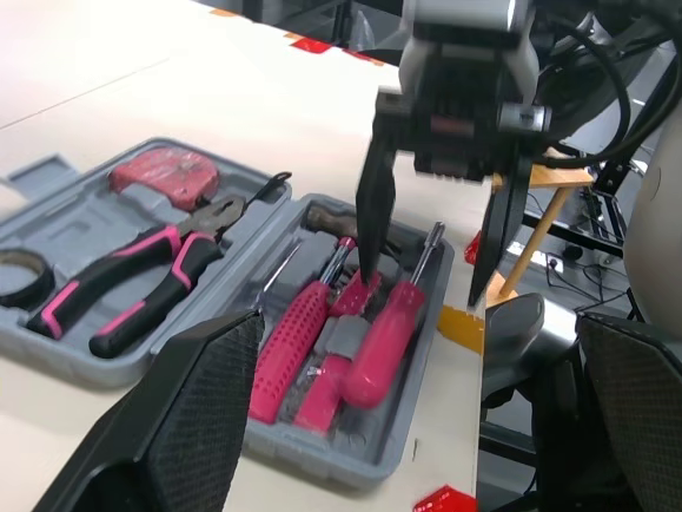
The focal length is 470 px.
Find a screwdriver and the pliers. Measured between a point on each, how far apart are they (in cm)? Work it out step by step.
Screwdriver: pixel (297, 330), depth: about 24.9 cm
Pliers: pixel (186, 242), depth: about 27.7 cm
Offset in the image plane: about 8.7 cm
Depth offset = 27.7 - 24.9 = 2.8 cm
Distance = sqrt(offset in the image plane^2 + depth offset^2) = sqrt(8.7^2 + 2.8^2) = 9.1 cm
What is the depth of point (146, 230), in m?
0.28
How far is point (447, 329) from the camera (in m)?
0.31
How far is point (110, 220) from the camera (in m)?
0.29
